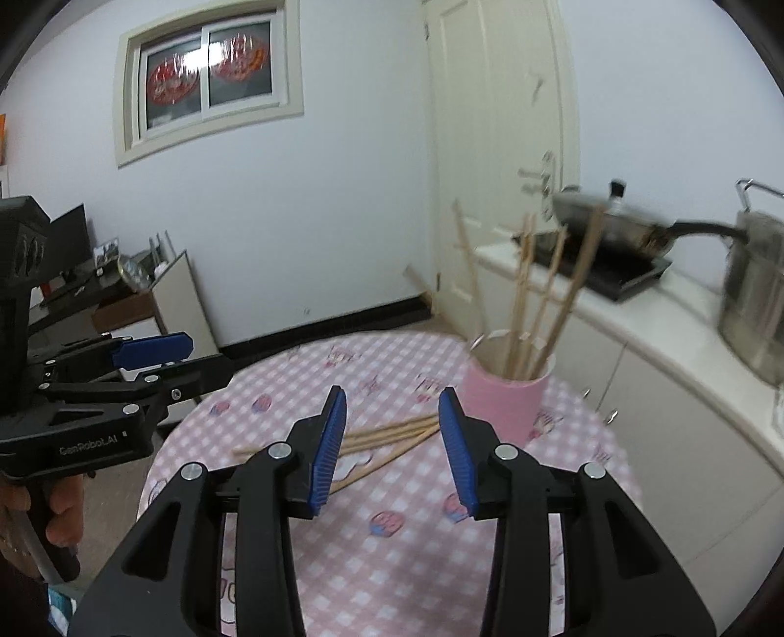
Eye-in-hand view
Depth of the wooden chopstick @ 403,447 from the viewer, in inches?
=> Around 11.8 inches.
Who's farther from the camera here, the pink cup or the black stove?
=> The black stove.
